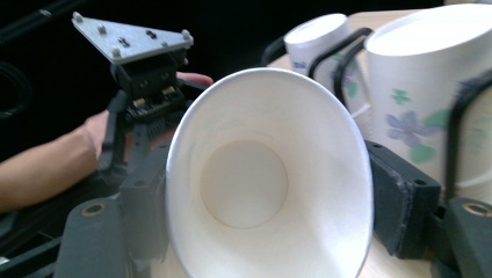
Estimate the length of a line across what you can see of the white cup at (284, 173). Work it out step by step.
Physical size ≈ 6.2 cm
Opposite edges: (167, 173), (370, 173)
Size in pixels = 370 - 167 = 203 px
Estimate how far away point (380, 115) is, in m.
0.143
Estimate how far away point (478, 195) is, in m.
0.142
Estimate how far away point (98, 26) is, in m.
0.190
